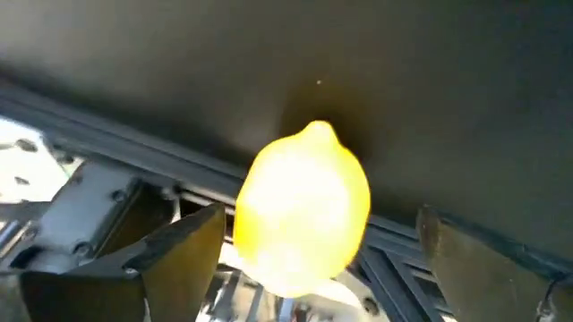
More than 4.8 cm between the camera and the yellow lemon at pixel 304,210? Answer yes or no.

yes

Estimate how far from the lens pixel 87,159 is. Reply in plain English.

13.4 cm, roughly.

the camera and pixel 209,262 more than 20 cm apart? Answer yes or no.

no

Depth to pixel 72,87, please. Reply in plain English.

Roughly 13.7 cm from the viewpoint.

Is pixel 324,20 more remote from the camera than pixel 403,218? Answer yes or no.

no

Work out how far the yellow lemon at pixel 304,210 is from pixel 87,159. Reply in plain English.

Straight line: 10.6 cm.

Work out which of pixel 38,53 and pixel 55,96 is closer to the camera. Reply in plain English.

Pixel 38,53, I think.

